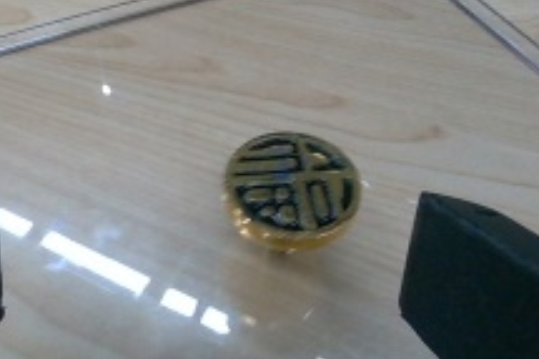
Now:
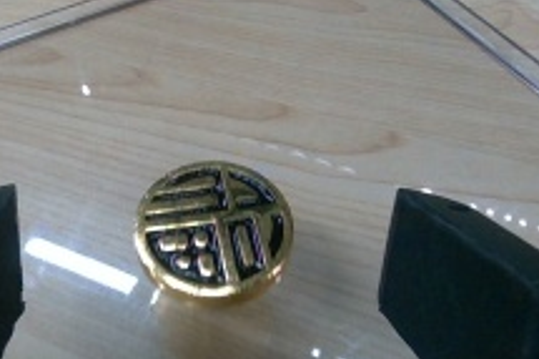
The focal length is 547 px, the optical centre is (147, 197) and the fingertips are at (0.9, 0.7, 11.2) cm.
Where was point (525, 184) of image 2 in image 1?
out of view
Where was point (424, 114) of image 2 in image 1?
[465, 111]
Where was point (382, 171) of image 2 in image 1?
[425, 158]
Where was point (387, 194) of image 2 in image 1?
[428, 179]
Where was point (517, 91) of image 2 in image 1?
out of view
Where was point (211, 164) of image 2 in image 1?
[289, 134]
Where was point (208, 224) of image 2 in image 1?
[288, 182]
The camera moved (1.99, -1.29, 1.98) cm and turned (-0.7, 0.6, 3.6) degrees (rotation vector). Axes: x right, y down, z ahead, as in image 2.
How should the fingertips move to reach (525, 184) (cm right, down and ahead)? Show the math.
Same point in image 1: out of view, so can't triangulate
Estimated depth: about 14.8 cm
Right of the camera = (x - centre x) * depth / focal length = (525 - 147) * 14.8 / 547 = 10.2 cm
Down from the camera = (y - centre y) * depth / focal length = (184 - 197) * 14.8 / 547 = -0.4 cm
From the fingertips = (right, down, depth) - fingertips = (10.2, -0.4, 14.8) - (0.9, 0.7, 11.2) = (9.3, -1.1, 3.6) cm
Would the fingertips close on that exact spot? no
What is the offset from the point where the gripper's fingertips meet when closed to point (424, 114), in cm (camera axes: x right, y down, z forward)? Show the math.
Same point in image 1: (465, 111)
Lens distortion: small
With the camera's turn undone = (465, 111) rotated by (0.7, -0.6, -3.6) degrees = (452, 85)
Parallax in y = 85 - 114 = -29 px
Pixels from centre = 85 - 197 = -112 px
Depth = (focal length * move down - pixels from centre * move ahead) / parallax = (547 * (-1.29) - (-112) * 1.98) / (-29) = (-705.63 - (-221.76)) / (-29) = -483.87 / (-29) = 16.7 cm
Right of the camera = (x - centre x) * depth / focal length = (424 - 147) * 16.7 / 547 = 8.5 cm
Down from the camera = (y - centre y) * depth / focal length = (114 - 197) * 16.7 / 547 = -2.5 cm
From the fingertips = (right, down, depth) - fingertips = (8.5, -2.5, 16.7) - (0.9, 0.7, 11.2) = (7.6, -3.2, 5.5) cm
Would the fingertips close on that exact spot? no
